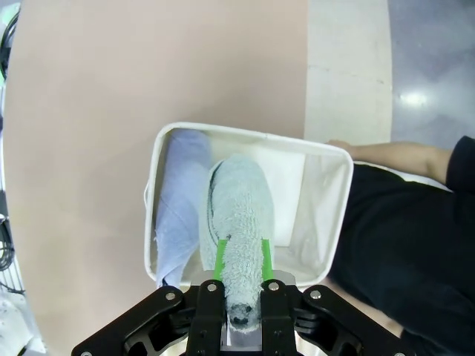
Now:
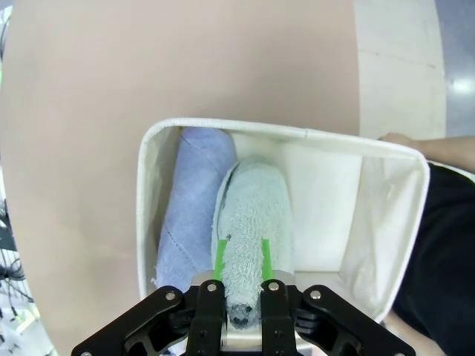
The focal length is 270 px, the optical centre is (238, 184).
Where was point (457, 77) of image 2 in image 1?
[404, 91]
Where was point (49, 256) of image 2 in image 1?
[44, 239]
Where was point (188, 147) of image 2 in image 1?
[179, 145]
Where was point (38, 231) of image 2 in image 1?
[36, 215]
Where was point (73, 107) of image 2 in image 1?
[78, 108]
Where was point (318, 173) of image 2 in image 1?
[272, 168]
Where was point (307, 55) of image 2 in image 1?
[267, 79]
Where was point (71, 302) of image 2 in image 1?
[62, 281]
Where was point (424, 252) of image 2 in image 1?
[359, 232]
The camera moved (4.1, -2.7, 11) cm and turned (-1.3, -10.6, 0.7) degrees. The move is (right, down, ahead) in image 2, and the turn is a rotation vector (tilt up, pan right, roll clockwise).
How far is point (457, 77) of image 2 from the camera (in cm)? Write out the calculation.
Same point in image 1: (404, 91)
Lens distortion: too large to triangulate
Estimated depth ~ 117.6 cm
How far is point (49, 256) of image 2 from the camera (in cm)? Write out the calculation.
Same point in image 1: (44, 239)
Lens distortion: too large to triangulate
Estimated depth ~ 38.4 cm
